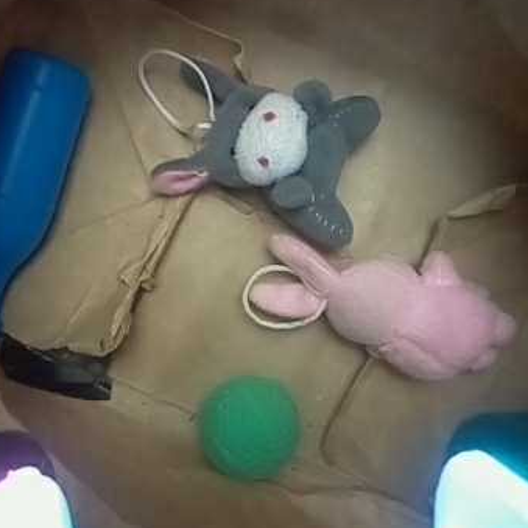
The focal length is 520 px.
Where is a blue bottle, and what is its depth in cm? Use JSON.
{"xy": [22, 165], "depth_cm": 19.5}
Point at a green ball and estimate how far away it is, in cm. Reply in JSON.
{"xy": [249, 425], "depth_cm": 19.6}
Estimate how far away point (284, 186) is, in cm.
18.1
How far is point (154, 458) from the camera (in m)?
0.215
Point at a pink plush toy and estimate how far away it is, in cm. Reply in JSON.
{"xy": [418, 313], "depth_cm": 18.7}
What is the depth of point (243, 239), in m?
0.222
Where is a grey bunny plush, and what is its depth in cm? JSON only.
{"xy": [279, 150], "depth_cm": 17.4}
